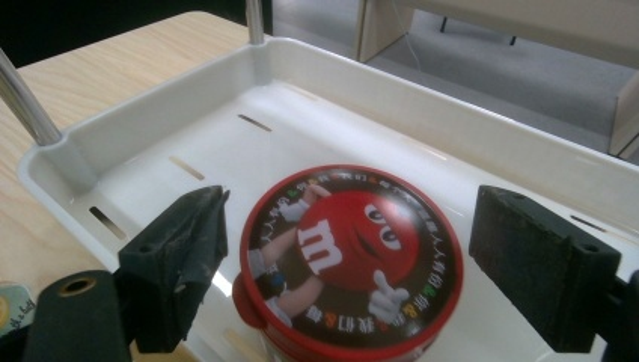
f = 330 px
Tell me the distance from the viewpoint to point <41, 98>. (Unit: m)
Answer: 0.328 m
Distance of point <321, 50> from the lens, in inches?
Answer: 10.4 in
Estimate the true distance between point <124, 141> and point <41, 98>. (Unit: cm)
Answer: 20.1 cm
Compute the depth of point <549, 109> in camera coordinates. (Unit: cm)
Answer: 162.7 cm
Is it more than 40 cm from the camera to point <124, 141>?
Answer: no
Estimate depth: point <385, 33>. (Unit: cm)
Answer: 183.4 cm
